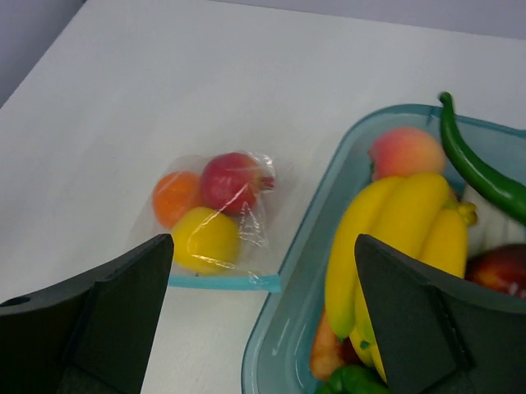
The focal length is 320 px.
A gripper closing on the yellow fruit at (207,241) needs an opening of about 7.7 cm.
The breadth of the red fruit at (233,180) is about 7.2 cm.
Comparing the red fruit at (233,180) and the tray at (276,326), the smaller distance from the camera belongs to the tray.
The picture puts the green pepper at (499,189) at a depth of 29.7 cm.
